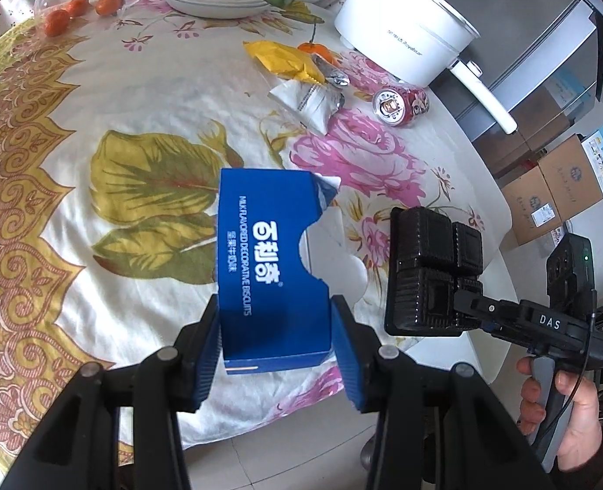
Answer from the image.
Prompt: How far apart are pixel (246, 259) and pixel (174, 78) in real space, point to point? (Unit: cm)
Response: My estimate is 21 cm.

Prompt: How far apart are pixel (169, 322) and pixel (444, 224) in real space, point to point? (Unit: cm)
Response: My estimate is 23 cm.

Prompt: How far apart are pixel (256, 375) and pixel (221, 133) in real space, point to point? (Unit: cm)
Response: My estimate is 18 cm.

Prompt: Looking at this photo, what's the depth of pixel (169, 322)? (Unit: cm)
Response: The camera is 14 cm from pixel (169, 322).

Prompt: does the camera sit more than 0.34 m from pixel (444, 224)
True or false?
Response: False

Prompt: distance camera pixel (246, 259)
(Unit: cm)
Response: It's 11 cm away.

